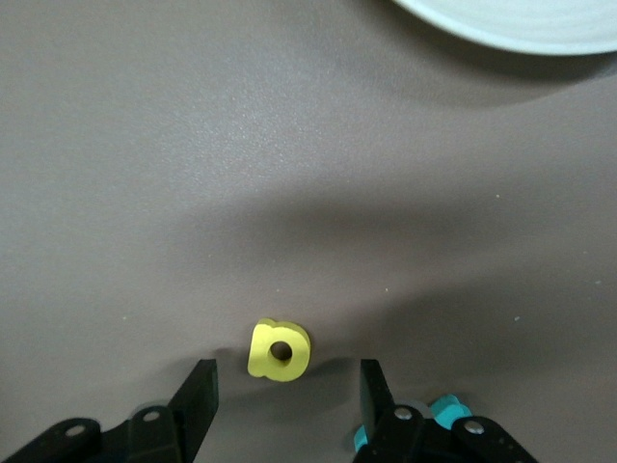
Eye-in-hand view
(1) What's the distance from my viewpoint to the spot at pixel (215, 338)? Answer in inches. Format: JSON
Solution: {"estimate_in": 6.5}
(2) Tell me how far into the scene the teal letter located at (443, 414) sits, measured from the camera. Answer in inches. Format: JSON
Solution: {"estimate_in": 6.3}
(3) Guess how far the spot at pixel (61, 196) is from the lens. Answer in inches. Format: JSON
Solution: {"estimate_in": 6.2}
